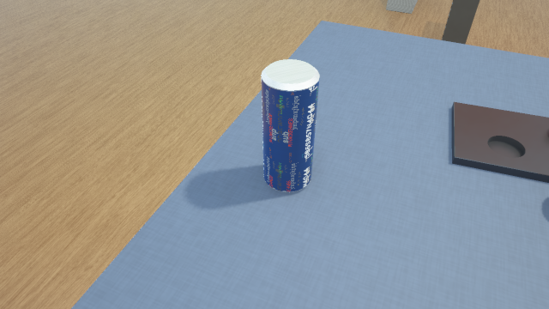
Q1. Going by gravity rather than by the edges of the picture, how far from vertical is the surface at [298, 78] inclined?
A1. 89°.

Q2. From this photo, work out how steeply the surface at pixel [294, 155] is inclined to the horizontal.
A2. 90°.

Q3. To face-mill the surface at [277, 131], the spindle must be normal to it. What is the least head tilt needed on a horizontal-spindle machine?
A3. 0°.

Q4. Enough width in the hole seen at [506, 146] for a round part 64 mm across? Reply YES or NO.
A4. NO.

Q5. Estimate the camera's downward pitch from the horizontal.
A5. 41°.

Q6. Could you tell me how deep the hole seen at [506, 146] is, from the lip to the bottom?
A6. 8 mm.

